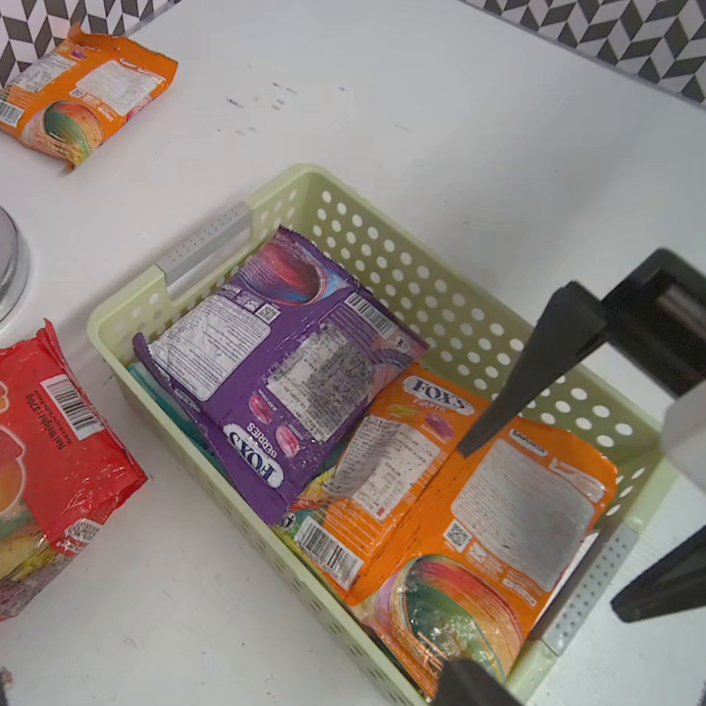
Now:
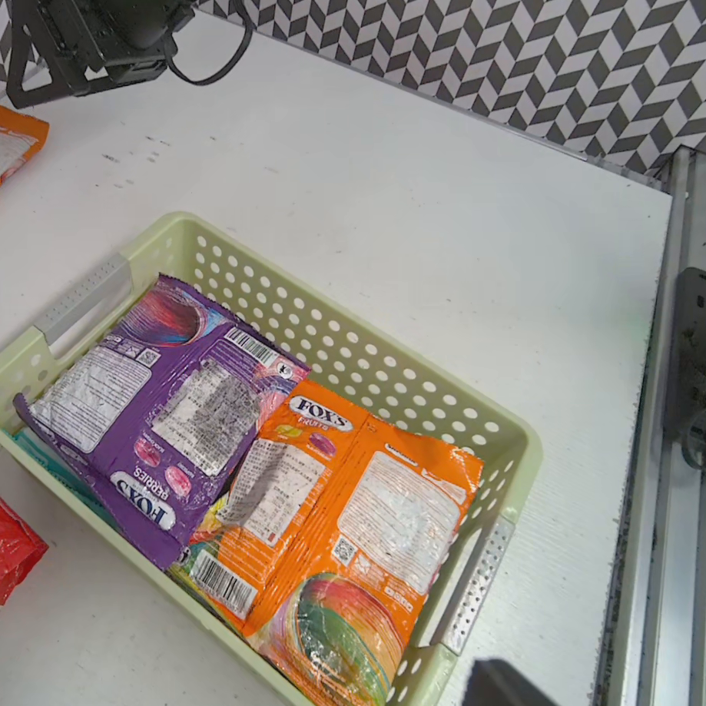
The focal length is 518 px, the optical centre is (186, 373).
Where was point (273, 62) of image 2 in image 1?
[414, 8]
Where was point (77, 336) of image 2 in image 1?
[193, 280]
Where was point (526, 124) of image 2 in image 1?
[704, 95]
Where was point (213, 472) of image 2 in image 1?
[322, 437]
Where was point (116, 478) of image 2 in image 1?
[228, 430]
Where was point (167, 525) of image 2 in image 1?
[274, 482]
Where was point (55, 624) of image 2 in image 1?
[147, 551]
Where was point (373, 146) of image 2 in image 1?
[524, 112]
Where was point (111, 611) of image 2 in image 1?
[200, 549]
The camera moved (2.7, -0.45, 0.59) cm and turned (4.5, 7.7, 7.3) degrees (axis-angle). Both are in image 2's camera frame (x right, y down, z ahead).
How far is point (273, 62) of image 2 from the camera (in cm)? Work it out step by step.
Match in image 1: (414, 8)
Lens distortion: small, but non-square pixels can throw off triangulation
Estimated depth ≈ 64.9 cm
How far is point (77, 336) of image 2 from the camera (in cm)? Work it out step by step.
Match in image 1: (193, 280)
Lens distortion: small
Without the rotation = (193, 280) rotated by (-4.5, -7.7, -7.3) degrees = (114, 325)
Disparity in x = 114 − 77 = 37 px
Pixels from centre = 114 − 186 = -72 px
Depth = (focal length × move right − pixels from centre × move ahead) / disparity = (518 × 2.7 − (-72) × 0.59) / 37 = (1398.6 − (-42.48)) / 37 = 1441.08 / 37 = 38.9 cm
